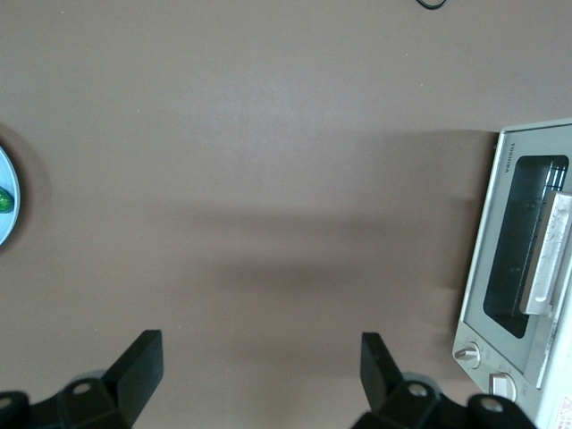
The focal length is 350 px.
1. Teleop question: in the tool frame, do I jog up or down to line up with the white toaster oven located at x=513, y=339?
down
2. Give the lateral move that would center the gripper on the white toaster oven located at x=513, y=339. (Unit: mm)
right: 286 mm
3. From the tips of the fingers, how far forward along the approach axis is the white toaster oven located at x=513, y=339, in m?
0.25 m
